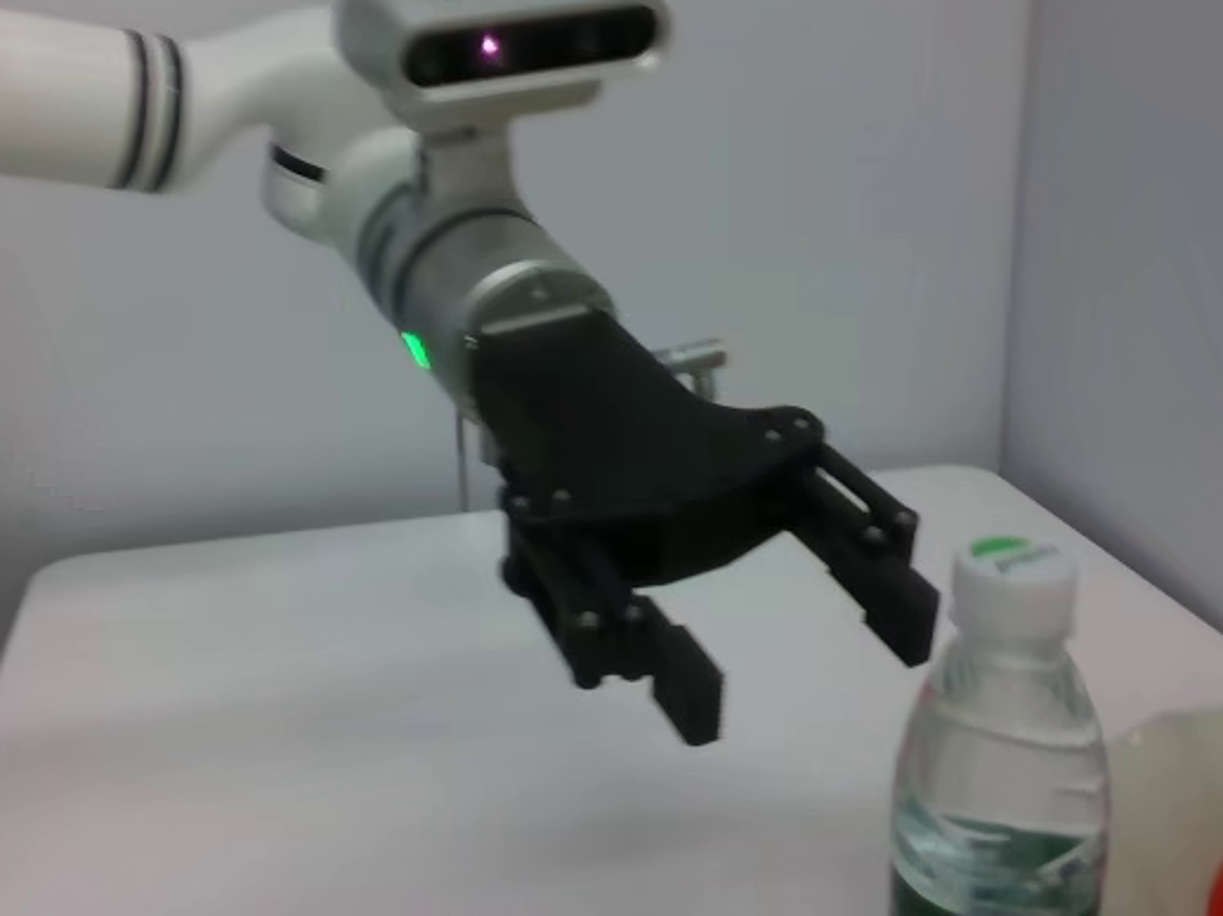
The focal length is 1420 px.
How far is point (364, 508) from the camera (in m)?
0.887
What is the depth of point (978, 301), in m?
0.932
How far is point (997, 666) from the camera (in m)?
0.386
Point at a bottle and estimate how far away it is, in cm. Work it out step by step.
Position in the image: (999, 792)
Edge pixels: (907, 725), (1099, 725)
Size in the image = 1099 - 907 = 192 px
True size ≈ 5.1 cm
Distance = focal length * true size / size in the image = 1420 * 5.1 / 192 = 37.7 cm
